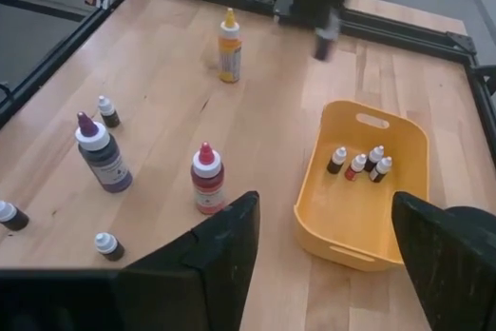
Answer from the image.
1. If the red bottle at column 207, row 165 slid into the larger purple bottle at column 99, row 149, which way would the larger purple bottle at column 99, row 149 get knocked from the camera's view, right or left?
left
2. If the red bottle at column 207, row 165 drifted to the right in the image, would it gain clearance from the larger purple bottle at column 99, row 149?
yes
3. In a camera frame with z pointing forward, is the z-offset from the yellow bottle at column 230, row 42 to the red bottle at column 207, row 165 positive or negative?
negative
4. To drag a selection box from the center of the yellow bottle at column 230, row 42 to the center of the red bottle at column 207, row 165 in top-origin pixel coordinates, would the y displacement be negative or positive?
positive
5. If this scene were split into depth-ordered layers for compositing, would the layer for the yellow bottle at column 230, row 42 sit below the layer for the red bottle at column 207, row 165?
yes
6. Should someone push the yellow bottle at column 230, row 42 leftward, as the camera sees it, to bring it within the gripper's reach?
no
